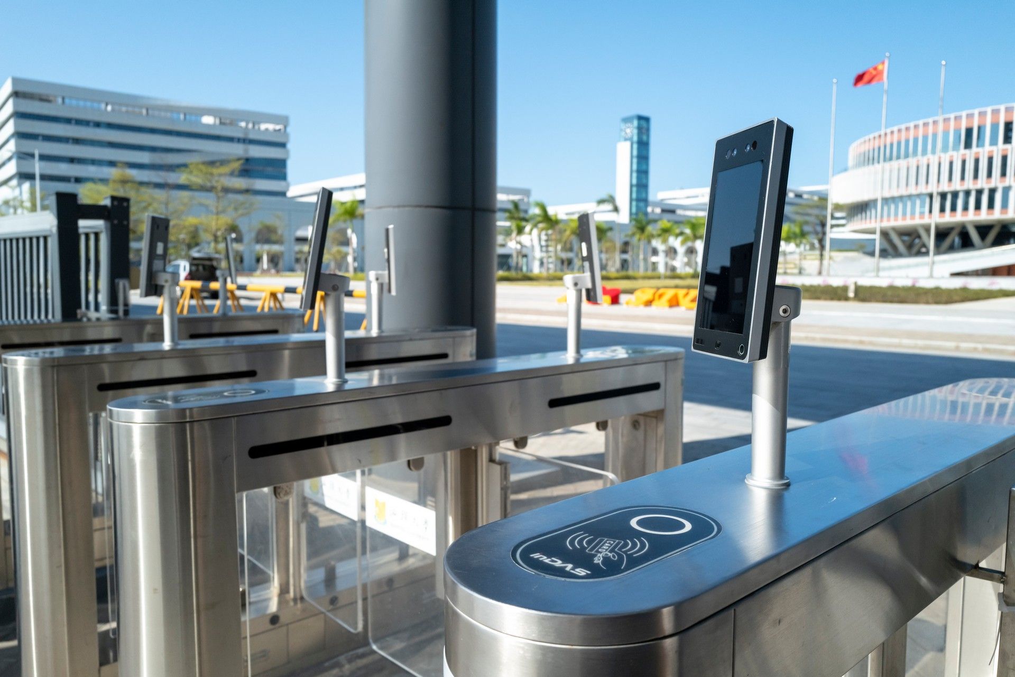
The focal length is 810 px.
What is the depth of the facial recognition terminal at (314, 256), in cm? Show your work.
Edge pixels: (326, 188), (306, 310)
Actual size ≈ 32.8 cm
Apparent size = √((326 - 306)² + (310 - 188)²) = 124 px
Depth = focal length × actual size / apparent size = 810 × 32.8 / 124 = 214.3 cm
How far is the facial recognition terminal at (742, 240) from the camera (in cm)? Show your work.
Edge pixels: (759, 123), (731, 359)
Actual size ≈ 30.9 cm
Apparent size = √((759 - 731)² + (359 - 123)²) = 238 px
Depth = focal length × actual size / apparent size = 810 × 30.9 / 238 = 105.2 cm
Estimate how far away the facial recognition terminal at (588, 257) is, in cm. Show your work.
Edge pixels: (585, 213), (595, 303)
Actual size ≈ 28.6 cm
Apparent size = √((595 - 585)² + (303 - 213)²) = 91 px
Depth = focal length × actual size / apparent size = 810 × 28.6 / 91 = 254.6 cm
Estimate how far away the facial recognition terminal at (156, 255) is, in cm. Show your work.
Edge pixels: (158, 215), (150, 296)
Actual size ≈ 35.3 cm
Apparent size = √((158 - 150)² + (296 - 215)²) = 81 px
Depth = focal length × actual size / apparent size = 810 × 35.3 / 81 = 353.0 cm
